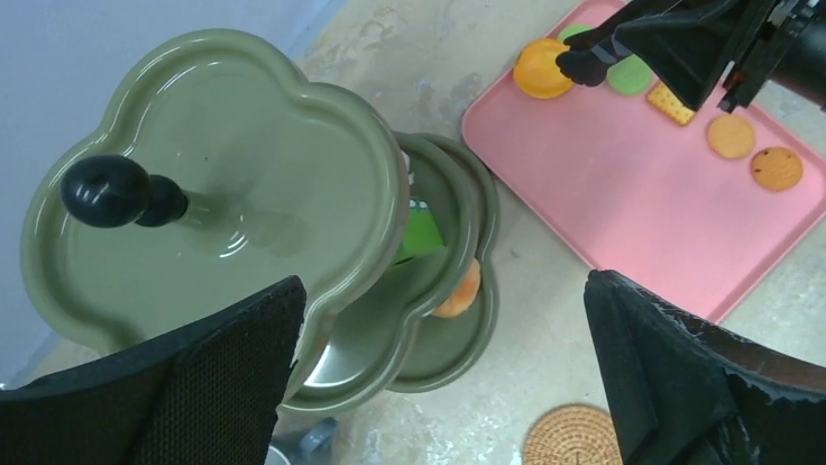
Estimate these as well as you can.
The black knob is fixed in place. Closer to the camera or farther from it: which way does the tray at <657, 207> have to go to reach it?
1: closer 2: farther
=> 1
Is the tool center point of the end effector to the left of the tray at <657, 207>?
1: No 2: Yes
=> 2
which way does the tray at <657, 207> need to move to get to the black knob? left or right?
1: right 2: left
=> 2
